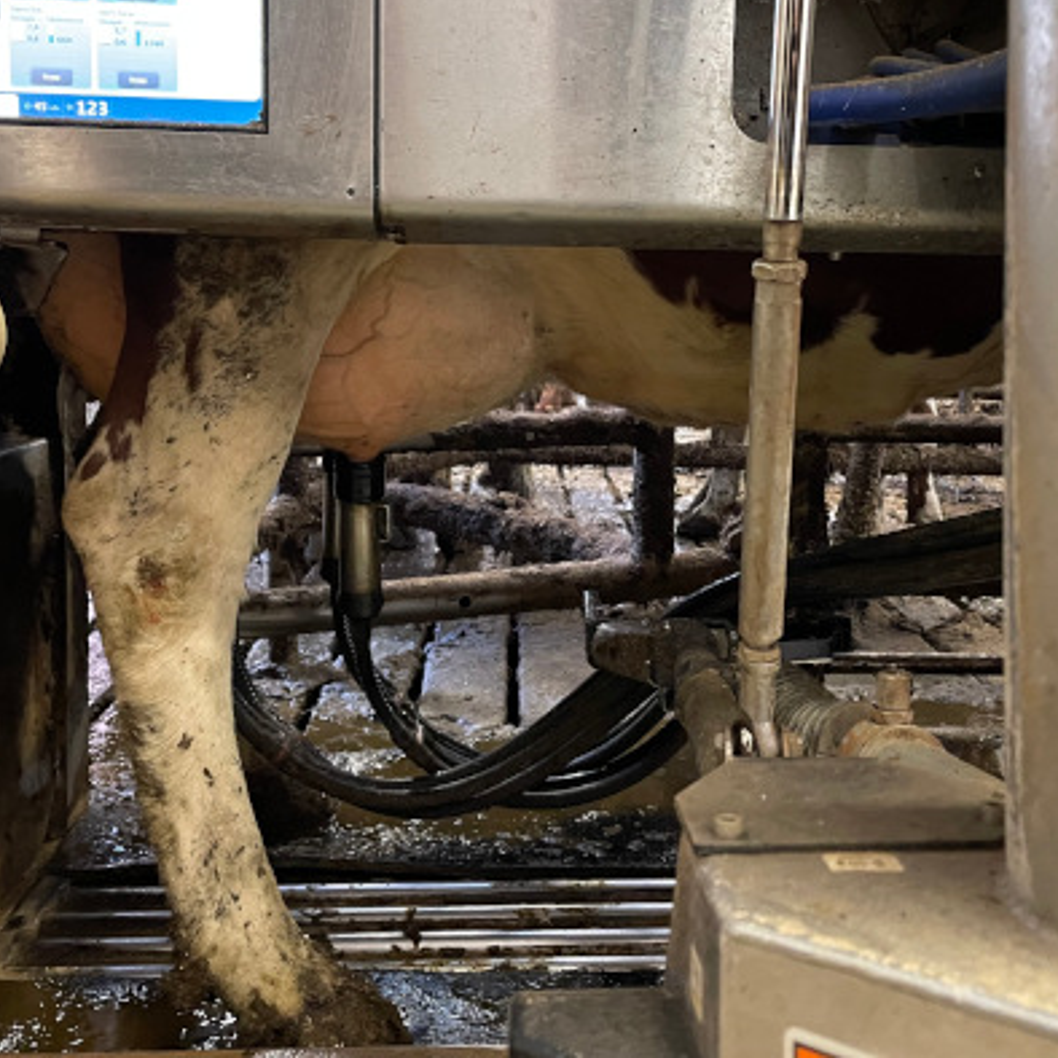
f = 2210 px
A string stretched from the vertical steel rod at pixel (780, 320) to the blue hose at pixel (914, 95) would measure 0.3 m.
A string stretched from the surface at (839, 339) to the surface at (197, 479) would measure 0.8 m.
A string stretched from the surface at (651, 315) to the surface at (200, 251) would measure 0.6 m.
